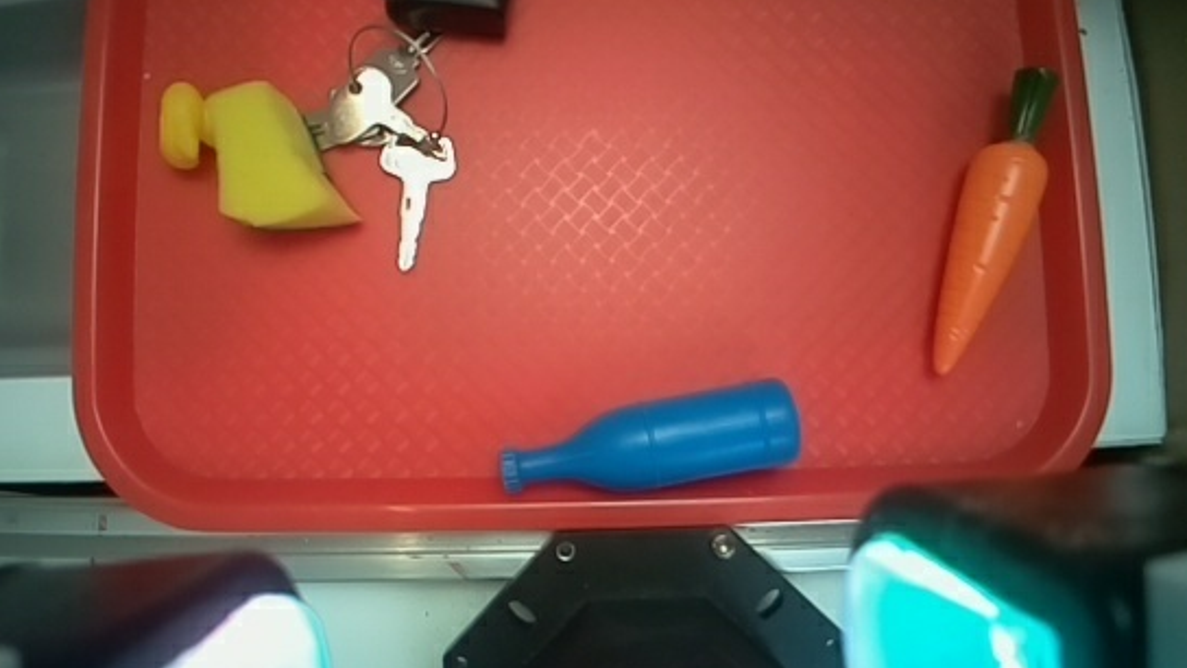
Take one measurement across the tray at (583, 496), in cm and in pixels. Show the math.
True size: about 42.8 cm
Edge pixels: (81, 169), (1094, 169)
Size in the image = 1094 - 81 = 1013 px
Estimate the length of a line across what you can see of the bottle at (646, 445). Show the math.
True size: about 11.6 cm
Edge pixels: (503, 471), (799, 419)
Size in the image = sqrt((799 - 503)^2 + (471 - 419)^2) = 301 px
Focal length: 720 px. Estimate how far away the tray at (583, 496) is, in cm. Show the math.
Depth = focal length * true size / size in the image = 720 * 42.8 / 1013 = 30.4 cm
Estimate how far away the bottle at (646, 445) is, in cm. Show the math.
Depth = focal length * true size / size in the image = 720 * 11.6 / 301 = 27.7 cm
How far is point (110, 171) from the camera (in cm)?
29.6
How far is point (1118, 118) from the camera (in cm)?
31.7
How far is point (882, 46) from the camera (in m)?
0.32
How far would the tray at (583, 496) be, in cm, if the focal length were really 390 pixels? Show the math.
Depth = focal length * true size / size in the image = 390 * 42.8 / 1013 = 16.5 cm
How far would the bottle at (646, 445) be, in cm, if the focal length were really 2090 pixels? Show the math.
Depth = focal length * true size / size in the image = 2090 * 11.6 / 301 = 80.5 cm
